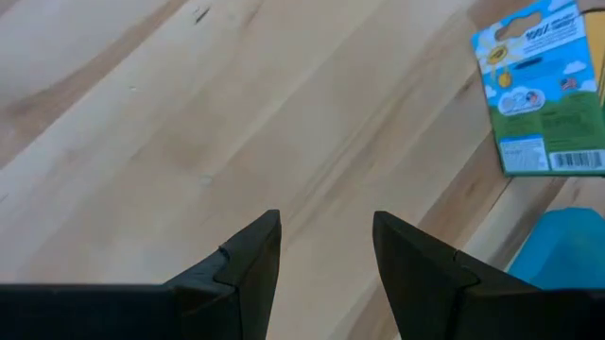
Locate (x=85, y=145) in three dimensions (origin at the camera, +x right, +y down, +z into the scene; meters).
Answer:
(-0.133, -0.016, 0.184)

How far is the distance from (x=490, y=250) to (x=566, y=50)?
15.7 cm

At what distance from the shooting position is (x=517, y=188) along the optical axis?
0.859 feet

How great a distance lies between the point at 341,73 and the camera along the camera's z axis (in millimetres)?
223

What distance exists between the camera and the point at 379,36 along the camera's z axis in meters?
0.23

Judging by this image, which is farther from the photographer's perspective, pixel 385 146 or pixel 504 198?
pixel 504 198

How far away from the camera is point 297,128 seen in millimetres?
215

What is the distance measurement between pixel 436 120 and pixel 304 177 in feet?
0.38

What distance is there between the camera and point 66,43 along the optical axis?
181mm

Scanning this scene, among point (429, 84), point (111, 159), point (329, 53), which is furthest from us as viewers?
point (429, 84)

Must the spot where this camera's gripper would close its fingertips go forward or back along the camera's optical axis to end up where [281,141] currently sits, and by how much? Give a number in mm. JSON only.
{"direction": "forward", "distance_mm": 103}

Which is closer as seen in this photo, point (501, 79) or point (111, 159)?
point (111, 159)

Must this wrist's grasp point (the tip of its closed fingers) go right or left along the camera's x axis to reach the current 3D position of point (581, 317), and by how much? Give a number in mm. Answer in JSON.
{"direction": "right", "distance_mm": 23}

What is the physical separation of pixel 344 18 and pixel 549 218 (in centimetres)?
23.9

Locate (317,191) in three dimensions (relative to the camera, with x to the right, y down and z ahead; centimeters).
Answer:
(0.9, 1.3, 21.9)

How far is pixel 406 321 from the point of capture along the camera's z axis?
8.0 cm

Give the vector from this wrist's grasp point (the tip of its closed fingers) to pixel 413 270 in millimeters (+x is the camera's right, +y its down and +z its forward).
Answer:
(17, 5, -34)

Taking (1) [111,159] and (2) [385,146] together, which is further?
(2) [385,146]

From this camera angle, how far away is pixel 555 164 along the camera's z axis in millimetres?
216

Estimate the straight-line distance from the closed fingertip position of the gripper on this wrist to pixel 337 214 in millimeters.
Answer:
115

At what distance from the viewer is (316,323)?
21.9cm

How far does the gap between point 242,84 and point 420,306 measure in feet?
0.58

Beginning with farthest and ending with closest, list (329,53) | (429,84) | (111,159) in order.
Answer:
(429,84), (329,53), (111,159)

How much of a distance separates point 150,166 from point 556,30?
0.892ft

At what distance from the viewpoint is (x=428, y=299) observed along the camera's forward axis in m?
0.07

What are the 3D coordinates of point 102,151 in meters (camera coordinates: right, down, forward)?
(-0.124, -0.013, 0.186)

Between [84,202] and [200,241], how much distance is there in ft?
0.24
